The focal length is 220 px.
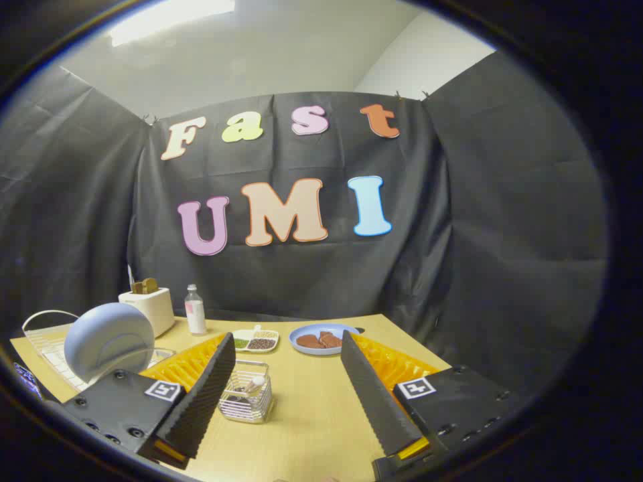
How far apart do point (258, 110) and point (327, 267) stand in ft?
3.364

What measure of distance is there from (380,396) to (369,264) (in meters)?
0.844

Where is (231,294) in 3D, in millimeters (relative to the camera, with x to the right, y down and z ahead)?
(-412, 283, 925)

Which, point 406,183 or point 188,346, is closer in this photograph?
point 188,346

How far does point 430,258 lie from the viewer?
868mm

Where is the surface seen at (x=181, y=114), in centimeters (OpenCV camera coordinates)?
(-84.7, -95.4, 95.8)

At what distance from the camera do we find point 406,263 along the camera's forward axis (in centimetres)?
88.7

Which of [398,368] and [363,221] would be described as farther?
[363,221]

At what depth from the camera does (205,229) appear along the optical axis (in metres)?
0.935

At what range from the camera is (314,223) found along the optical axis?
3.066 feet

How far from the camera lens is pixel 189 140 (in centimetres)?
94.7

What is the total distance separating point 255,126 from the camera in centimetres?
96.2

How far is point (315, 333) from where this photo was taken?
1.935 ft

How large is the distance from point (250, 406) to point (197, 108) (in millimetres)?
1592

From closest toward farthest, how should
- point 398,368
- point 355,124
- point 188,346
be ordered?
1. point 398,368
2. point 188,346
3. point 355,124

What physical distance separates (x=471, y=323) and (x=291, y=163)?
1.133 meters

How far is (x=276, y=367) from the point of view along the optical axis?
398 millimetres

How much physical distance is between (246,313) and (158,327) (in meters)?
0.456

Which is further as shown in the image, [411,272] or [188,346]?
[411,272]

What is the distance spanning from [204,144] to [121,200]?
595mm

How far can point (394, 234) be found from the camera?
0.895 meters

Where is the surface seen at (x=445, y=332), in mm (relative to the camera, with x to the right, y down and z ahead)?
(591, 469, 817)

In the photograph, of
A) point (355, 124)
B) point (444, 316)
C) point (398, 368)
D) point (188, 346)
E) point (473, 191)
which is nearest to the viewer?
point (398, 368)
